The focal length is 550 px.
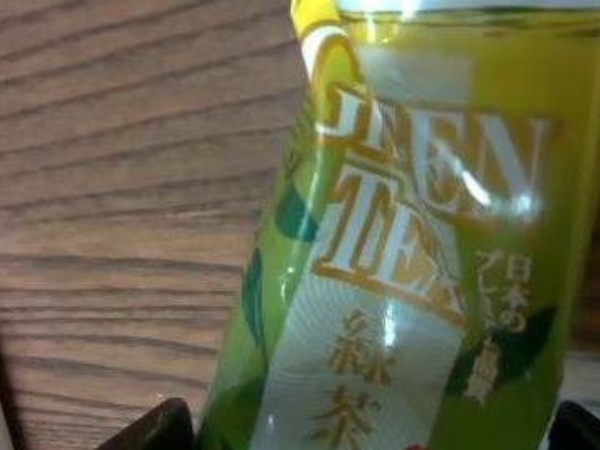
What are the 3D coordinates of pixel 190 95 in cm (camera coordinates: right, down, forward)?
(-2.5, -3.0, 13.0)

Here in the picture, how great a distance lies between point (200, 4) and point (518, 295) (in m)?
0.095

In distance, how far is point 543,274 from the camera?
0.225 ft

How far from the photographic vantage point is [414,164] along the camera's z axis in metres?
0.071

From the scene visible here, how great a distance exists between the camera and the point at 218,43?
0.411 feet

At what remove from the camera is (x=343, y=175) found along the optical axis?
0.247 feet

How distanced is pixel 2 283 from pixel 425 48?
0.144 meters

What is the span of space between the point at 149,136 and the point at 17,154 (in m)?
0.041

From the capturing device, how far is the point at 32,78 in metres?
0.147

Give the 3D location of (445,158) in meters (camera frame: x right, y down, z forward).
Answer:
(0.019, -0.009, 0.069)

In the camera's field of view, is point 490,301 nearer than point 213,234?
Yes

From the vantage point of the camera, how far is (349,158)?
0.246 ft

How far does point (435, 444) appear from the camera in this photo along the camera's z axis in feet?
0.239

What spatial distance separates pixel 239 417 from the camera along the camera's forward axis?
0.277ft

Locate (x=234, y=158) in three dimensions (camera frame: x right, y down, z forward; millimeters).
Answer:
(-15, -15, 129)

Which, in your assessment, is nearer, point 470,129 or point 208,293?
point 470,129

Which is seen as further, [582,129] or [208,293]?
[208,293]

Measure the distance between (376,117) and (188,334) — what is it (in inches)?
3.58

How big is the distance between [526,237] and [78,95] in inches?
4.59

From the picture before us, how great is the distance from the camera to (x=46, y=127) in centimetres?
14.8
